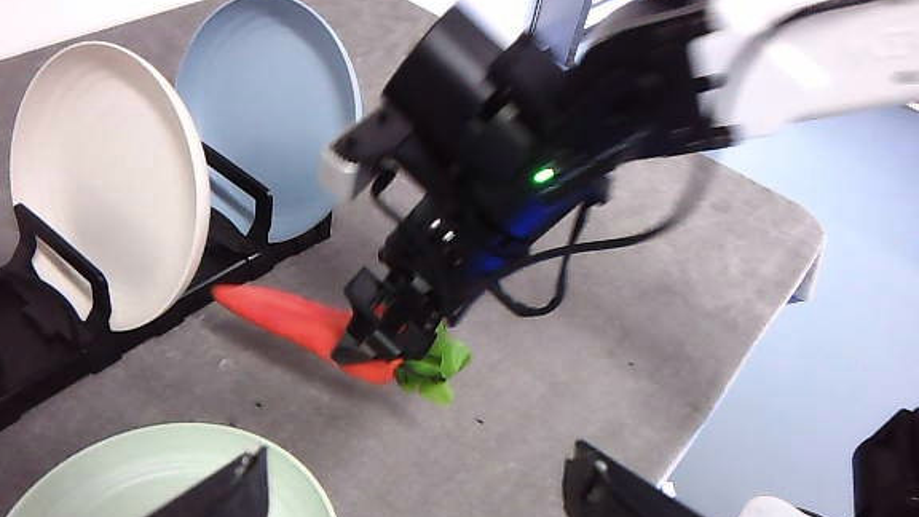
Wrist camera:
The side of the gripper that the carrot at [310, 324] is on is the left.
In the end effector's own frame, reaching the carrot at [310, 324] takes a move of 79 mm to the left, 113 mm down and 374 mm forward.
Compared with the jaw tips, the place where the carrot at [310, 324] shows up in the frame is higher.
